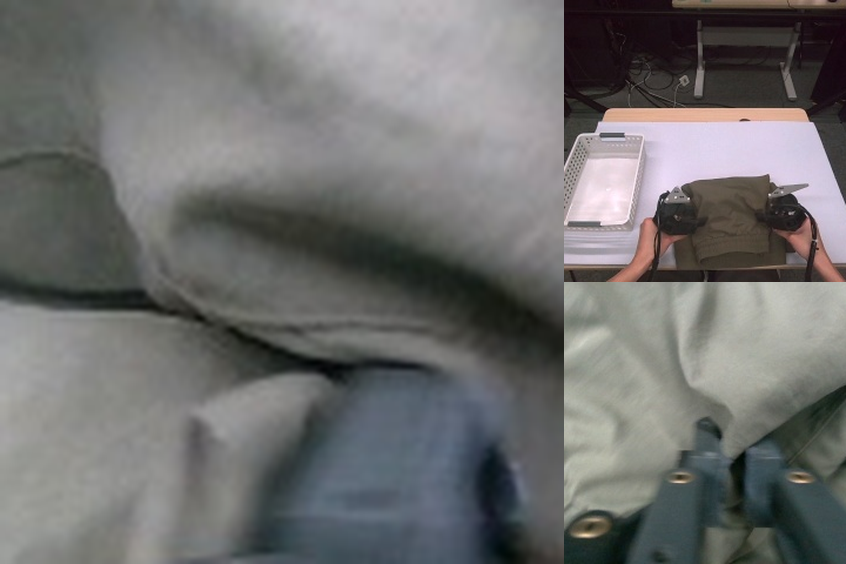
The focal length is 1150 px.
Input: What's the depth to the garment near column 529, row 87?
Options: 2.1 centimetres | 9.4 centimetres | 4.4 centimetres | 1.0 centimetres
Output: 9.4 centimetres
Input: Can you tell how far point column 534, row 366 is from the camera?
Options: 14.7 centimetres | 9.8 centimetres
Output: 9.8 centimetres
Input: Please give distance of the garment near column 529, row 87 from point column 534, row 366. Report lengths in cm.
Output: 2.4 centimetres.
